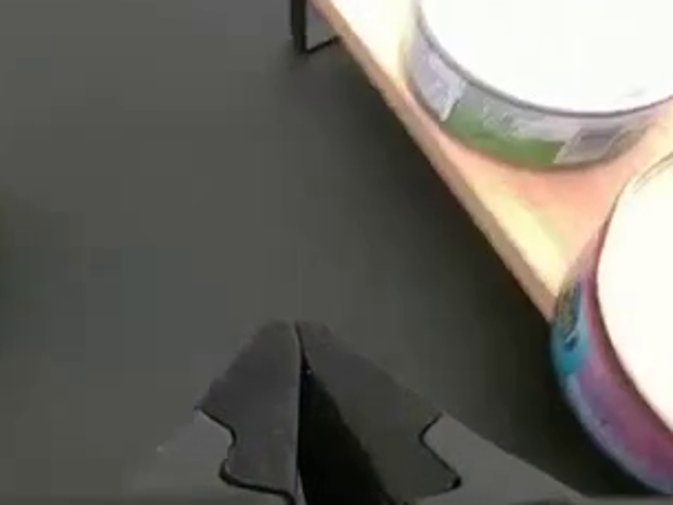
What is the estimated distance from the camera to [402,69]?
22.9 centimetres

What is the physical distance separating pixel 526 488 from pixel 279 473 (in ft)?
0.068

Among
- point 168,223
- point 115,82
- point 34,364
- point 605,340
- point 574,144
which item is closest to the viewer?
point 605,340

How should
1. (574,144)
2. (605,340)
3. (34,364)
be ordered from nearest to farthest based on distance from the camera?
(605,340), (574,144), (34,364)

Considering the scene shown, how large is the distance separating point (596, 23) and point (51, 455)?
210 mm

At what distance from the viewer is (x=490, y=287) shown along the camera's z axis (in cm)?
25.7

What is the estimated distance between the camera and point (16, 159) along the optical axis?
264 millimetres

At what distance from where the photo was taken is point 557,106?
0.641 feet

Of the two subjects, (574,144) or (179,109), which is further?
(179,109)

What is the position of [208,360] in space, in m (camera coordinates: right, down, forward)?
(-0.044, 0.036, 0.240)

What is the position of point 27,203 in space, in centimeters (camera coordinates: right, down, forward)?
(-11.7, -1.8, 25.7)

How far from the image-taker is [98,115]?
275mm

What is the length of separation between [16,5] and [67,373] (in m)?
0.169

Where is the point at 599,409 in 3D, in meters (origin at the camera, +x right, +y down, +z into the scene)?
(0.059, 0.036, 0.176)

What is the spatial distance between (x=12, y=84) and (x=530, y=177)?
0.670 ft

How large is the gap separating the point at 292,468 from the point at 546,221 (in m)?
0.165

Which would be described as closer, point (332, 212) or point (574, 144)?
point (574, 144)

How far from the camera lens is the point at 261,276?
253 millimetres

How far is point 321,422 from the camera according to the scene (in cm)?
8.4

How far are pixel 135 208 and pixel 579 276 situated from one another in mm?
154

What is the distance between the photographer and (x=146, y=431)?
0.752 ft

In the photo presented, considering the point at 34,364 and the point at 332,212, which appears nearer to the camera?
the point at 34,364

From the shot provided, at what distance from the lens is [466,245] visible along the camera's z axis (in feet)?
0.862
